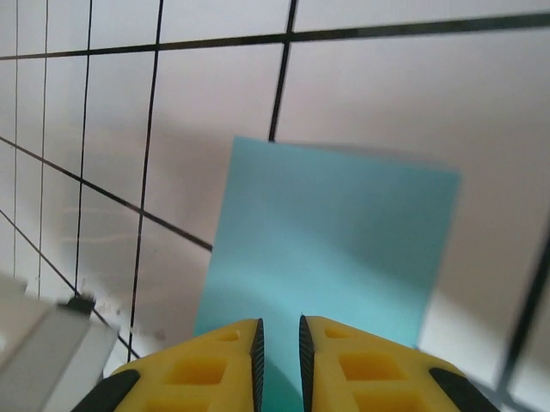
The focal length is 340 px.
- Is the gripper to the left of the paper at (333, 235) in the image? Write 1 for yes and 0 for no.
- 1
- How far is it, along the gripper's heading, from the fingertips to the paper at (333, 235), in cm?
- Around 4.2 centimetres
